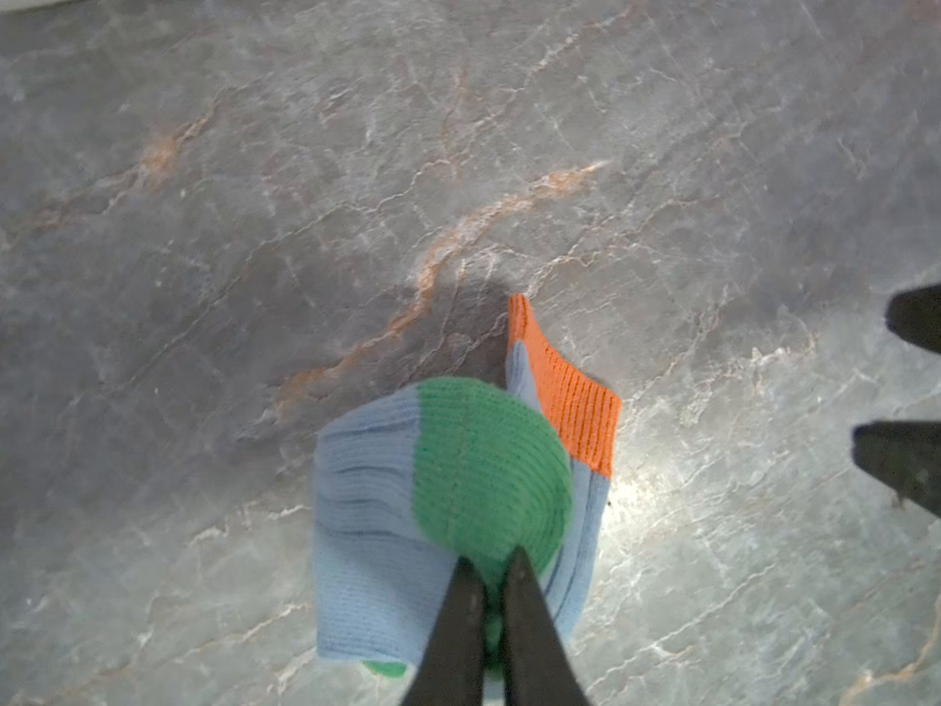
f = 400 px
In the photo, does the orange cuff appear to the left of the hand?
No.
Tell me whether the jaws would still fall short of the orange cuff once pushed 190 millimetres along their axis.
No.
